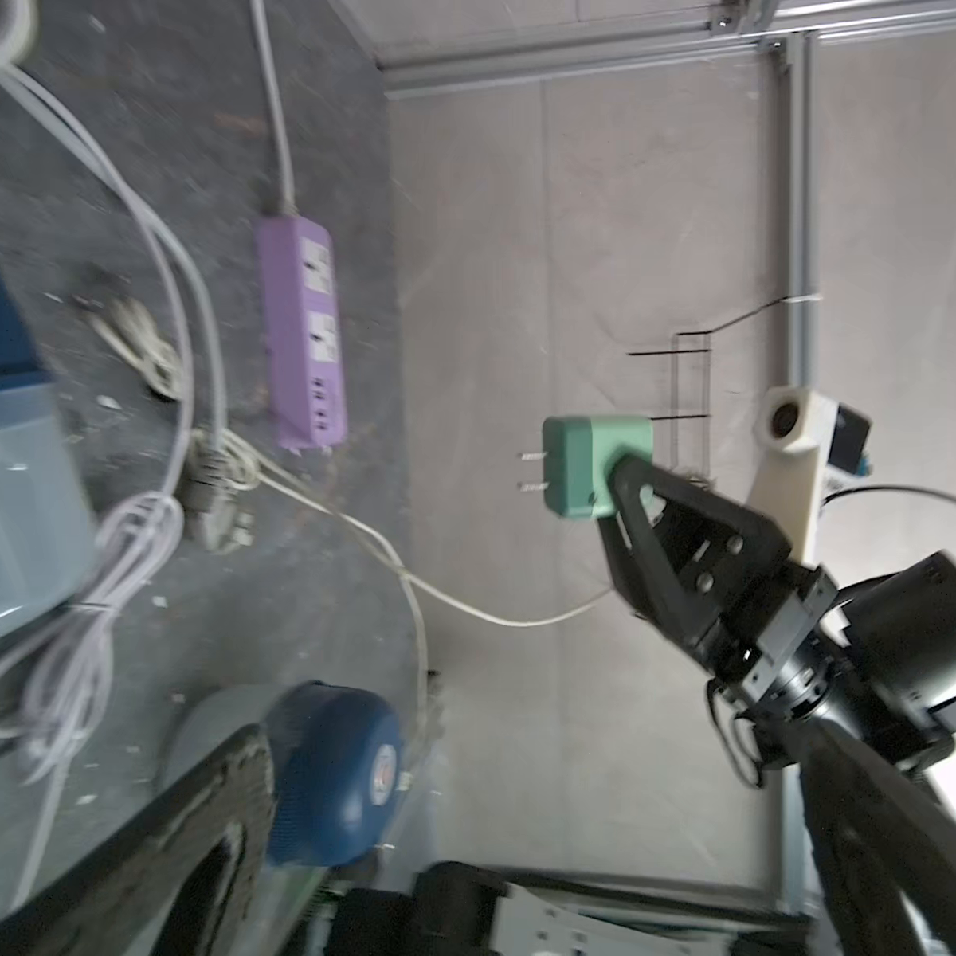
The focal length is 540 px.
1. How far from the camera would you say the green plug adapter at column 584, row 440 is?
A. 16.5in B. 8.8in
B.
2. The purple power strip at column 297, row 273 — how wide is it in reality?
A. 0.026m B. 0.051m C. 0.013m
B.
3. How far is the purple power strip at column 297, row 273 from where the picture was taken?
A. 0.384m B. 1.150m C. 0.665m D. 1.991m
A.
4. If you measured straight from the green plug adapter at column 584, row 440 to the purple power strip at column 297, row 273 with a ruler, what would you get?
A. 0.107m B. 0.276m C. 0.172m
B.
